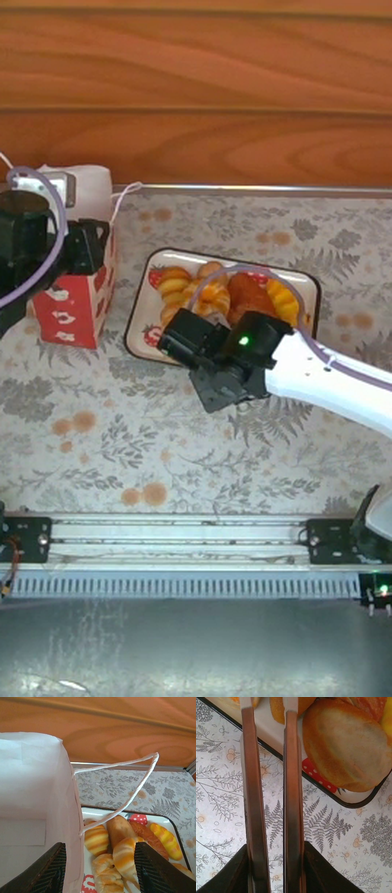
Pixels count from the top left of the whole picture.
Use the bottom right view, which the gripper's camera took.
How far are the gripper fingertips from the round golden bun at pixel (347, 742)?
157 millimetres
